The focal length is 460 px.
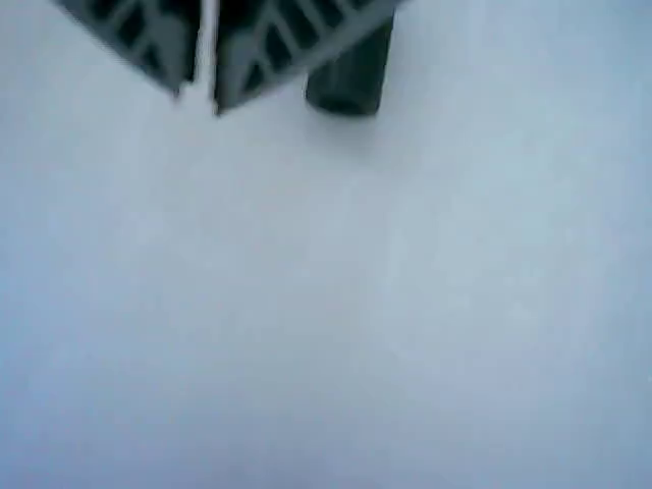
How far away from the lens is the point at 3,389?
271 mm

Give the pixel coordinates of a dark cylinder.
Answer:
[351, 75]
